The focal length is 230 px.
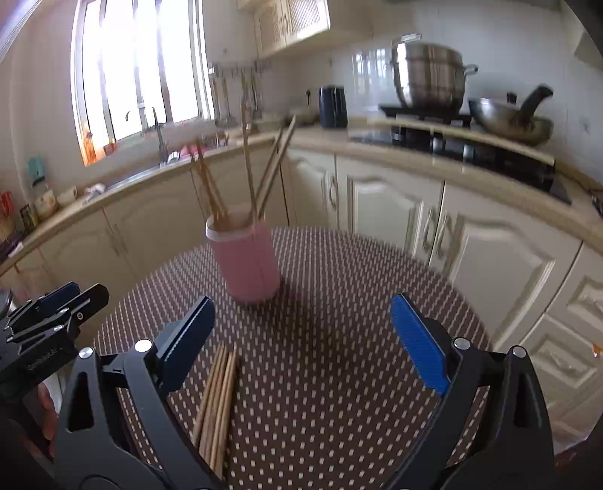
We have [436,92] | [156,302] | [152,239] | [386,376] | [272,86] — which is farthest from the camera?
[272,86]

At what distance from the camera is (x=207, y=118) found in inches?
53.85

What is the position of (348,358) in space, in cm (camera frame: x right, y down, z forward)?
(5.0, 13.9, 22.6)

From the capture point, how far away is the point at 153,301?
1.053ft

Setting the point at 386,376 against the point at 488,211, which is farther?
the point at 488,211

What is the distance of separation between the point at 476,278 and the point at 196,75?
1.851 m

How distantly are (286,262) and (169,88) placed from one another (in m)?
1.550

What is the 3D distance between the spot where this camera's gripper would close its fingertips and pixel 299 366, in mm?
146

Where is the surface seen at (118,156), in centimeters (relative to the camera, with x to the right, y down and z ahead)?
(-115.2, -46.7, 105.1)

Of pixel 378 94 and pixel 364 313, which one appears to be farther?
pixel 378 94

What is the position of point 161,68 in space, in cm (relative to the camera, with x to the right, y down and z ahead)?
(-94.6, -109.6, 104.2)

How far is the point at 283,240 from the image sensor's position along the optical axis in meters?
0.443

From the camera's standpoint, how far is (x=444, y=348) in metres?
0.066

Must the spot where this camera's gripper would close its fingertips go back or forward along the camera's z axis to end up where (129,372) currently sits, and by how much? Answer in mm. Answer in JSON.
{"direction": "back", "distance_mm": 81}

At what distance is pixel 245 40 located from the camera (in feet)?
3.938

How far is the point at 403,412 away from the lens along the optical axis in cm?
15.7

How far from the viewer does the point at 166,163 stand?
3.467ft

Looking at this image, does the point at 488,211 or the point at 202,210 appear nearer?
the point at 488,211

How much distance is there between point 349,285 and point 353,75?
1.381 metres

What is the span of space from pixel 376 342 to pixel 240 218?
24.2 centimetres

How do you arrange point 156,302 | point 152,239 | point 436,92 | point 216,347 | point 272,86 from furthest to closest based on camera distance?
1. point 272,86
2. point 152,239
3. point 436,92
4. point 156,302
5. point 216,347

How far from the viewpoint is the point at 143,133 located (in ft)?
3.704

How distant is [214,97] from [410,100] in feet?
4.077

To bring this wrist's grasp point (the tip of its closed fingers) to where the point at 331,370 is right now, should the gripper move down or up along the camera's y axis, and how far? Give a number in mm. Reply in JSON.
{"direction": "down", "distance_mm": 112}

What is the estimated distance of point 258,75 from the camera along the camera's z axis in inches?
54.16

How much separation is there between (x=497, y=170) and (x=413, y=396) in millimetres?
604

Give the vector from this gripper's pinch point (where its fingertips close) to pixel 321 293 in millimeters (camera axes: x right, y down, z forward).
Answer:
(24, 49, 188)
